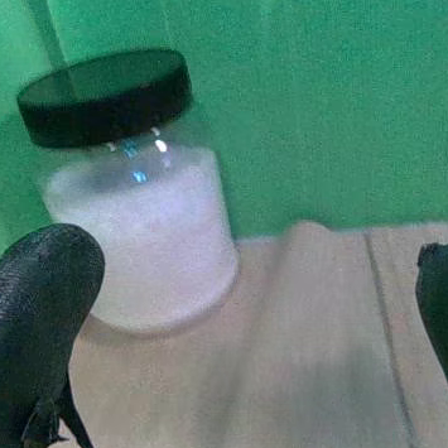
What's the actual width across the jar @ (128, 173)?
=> 11 centimetres
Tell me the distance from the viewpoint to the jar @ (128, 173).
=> 28 centimetres
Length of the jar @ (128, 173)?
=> 17 centimetres
